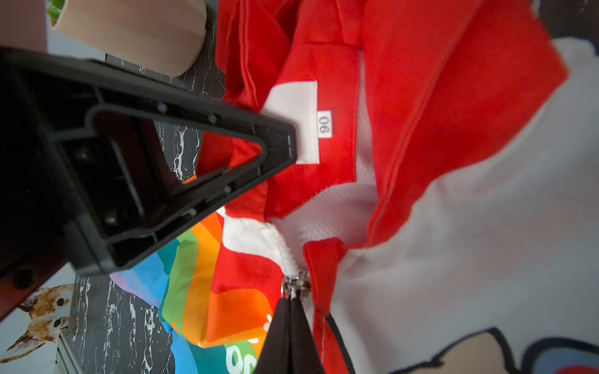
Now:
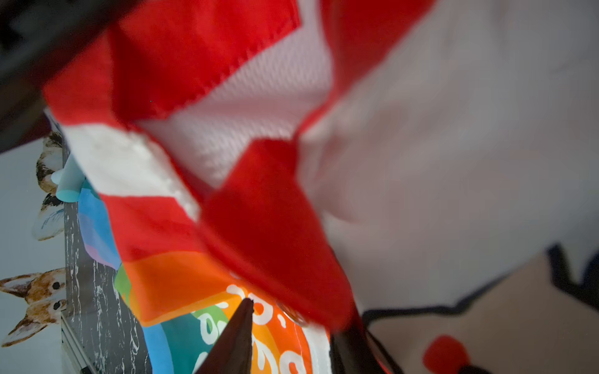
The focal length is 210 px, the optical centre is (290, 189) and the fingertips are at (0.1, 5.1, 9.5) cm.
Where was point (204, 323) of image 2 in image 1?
[230, 355]
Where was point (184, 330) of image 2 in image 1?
[211, 360]
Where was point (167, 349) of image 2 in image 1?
[196, 373]
